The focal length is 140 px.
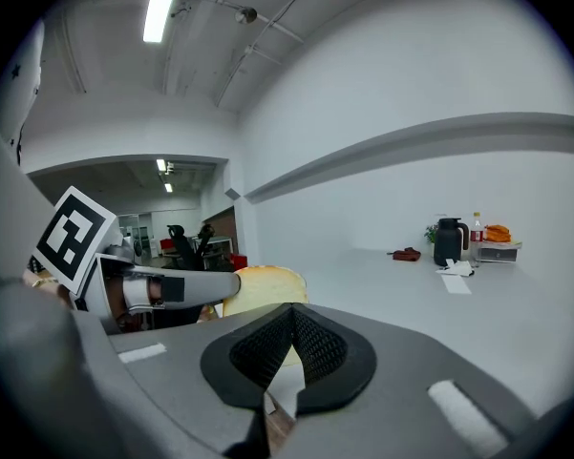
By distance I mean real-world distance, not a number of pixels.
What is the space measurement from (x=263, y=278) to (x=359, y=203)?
0.967 metres

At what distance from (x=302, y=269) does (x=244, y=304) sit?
1.378 meters

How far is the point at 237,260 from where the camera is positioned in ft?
6.747

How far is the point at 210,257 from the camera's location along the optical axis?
166.5cm

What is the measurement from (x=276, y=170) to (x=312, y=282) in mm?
1189

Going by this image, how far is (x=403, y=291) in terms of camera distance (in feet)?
1.205

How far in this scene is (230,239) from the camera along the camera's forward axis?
10.097ft

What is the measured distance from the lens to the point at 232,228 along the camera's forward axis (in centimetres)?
296.7

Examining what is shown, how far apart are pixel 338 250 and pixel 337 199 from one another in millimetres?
404

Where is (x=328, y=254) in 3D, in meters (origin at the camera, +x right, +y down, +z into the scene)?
(0.351, 0.214, 1.197)

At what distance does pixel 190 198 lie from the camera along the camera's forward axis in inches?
206.92

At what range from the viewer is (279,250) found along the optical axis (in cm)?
174.7

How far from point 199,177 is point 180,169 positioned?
1.476 metres

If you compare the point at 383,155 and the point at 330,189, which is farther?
the point at 330,189

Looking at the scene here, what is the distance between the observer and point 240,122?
1985mm

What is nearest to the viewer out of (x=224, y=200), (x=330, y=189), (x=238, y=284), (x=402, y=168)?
(x=238, y=284)

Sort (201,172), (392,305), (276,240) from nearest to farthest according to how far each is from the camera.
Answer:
(392,305) → (276,240) → (201,172)

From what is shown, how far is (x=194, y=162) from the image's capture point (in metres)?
3.064

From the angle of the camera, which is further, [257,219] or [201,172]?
[201,172]

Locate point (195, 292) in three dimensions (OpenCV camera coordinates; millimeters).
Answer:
(-86, 59, 117)

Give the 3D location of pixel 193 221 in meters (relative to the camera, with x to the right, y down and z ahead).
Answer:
(-3.827, -0.303, 5.358)

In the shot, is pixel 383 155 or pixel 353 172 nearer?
pixel 383 155

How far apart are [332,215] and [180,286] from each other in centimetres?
112.2
